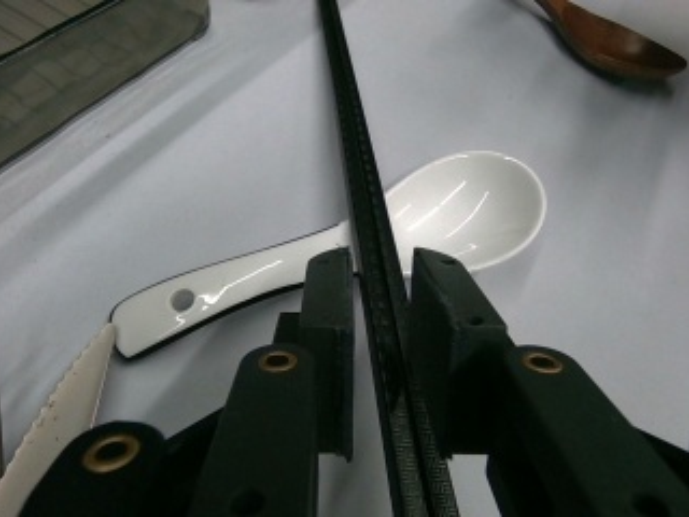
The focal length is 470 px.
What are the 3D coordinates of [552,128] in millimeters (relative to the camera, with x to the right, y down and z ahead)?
(93, -58, 208)

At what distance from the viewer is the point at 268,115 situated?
0.578 ft

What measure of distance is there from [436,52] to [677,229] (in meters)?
0.13

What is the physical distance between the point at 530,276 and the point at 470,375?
0.329 feet

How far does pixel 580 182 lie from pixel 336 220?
0.11 m

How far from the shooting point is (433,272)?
0.295 ft

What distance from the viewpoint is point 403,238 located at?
146 millimetres

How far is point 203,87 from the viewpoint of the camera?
0.579 feet

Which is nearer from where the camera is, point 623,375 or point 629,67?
point 623,375

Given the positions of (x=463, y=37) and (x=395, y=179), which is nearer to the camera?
(x=395, y=179)

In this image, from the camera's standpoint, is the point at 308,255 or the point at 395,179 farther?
the point at 395,179

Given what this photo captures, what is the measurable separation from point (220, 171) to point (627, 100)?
0.665 feet

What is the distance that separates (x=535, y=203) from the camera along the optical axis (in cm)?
15.0

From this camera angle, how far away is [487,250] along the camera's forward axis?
14.7cm

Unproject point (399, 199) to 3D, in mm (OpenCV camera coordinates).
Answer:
(18, -19, 154)

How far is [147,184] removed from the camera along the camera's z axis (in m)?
0.15

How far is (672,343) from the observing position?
161mm

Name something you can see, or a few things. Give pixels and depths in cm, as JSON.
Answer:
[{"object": "long black chopstick", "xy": [358, 151], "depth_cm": 16.2}, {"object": "brown wooden spoon", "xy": [614, 42], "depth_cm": 23.2}, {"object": "serrated knife", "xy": [61, 414], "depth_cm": 10.6}, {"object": "white ceramic spoon", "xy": [466, 201], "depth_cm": 15.8}]
